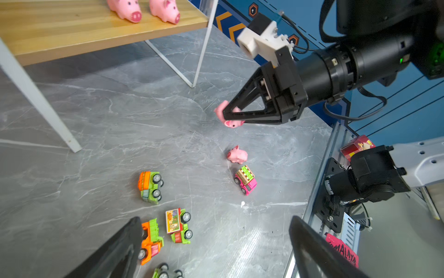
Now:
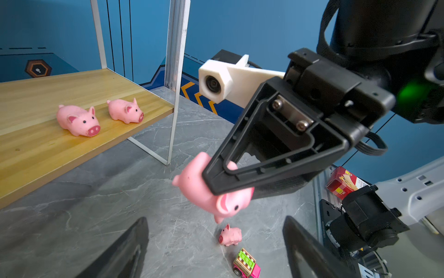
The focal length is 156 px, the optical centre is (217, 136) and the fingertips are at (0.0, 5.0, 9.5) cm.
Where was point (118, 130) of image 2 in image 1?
[156, 25]
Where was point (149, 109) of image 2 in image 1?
[185, 16]
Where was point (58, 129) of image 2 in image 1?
[107, 9]
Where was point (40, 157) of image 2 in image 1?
[94, 26]
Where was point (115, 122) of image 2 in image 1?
[153, 18]
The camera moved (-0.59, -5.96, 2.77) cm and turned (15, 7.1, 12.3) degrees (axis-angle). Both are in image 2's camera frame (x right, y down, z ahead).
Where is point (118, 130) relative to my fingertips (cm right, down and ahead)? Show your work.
Match in image 1: (156, 25)
Lens distortion: small, but non-square pixels can throw off triangulation
Depth ≈ 22.3 cm
Right of the camera = (x − centre x) × depth ÷ focal length = (118 − 217) × 22.3 ÷ 156 = -14.2 cm
Down from the camera = (y − centre y) × depth ÷ focal length = (130 − 136) × 22.3 ÷ 156 = -0.9 cm
From the fingertips = (right, down, depth) − fingertips = (-14.2, -0.9, 22.3) − (0.0, 5.0, 9.5) = (-14.2, -5.9, 12.8) cm
If I closed now, would that point be between the fingertips? no
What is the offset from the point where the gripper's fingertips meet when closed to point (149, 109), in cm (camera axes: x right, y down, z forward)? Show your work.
Match in image 1: (185, 16)
Lens distortion: small, but non-square pixels can throw off triangulation
Depth ≈ 27.9 cm
Right of the camera ≈ -12.1 cm
Down from the camera ≈ -4.5 cm
From the fingertips = (right, down, depth) − fingertips = (-12.1, -4.5, 27.9) − (0.0, 5.0, 9.5) = (-12.1, -9.5, 18.4) cm
If I closed now, would that point be between the fingertips? no
